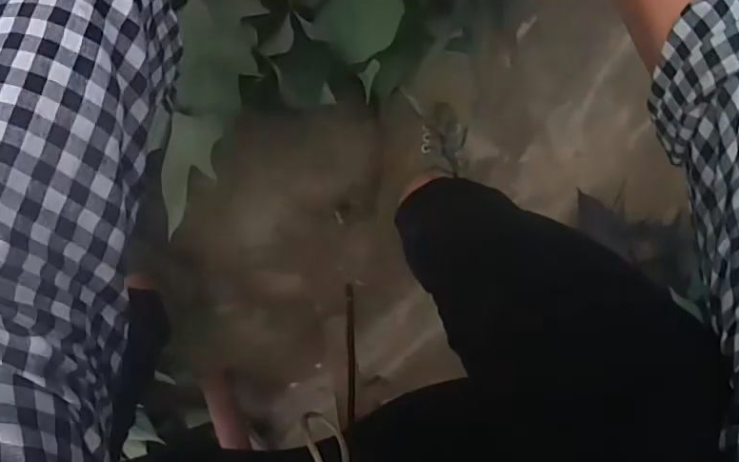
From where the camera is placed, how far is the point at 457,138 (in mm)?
543

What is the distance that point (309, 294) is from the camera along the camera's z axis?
2.226ft

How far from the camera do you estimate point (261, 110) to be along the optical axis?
0.55 meters

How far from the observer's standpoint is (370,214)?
0.64 meters

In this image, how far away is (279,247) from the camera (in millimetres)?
630

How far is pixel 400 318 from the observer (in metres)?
0.75

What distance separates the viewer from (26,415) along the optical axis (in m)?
0.16

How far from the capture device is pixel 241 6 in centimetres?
36.5
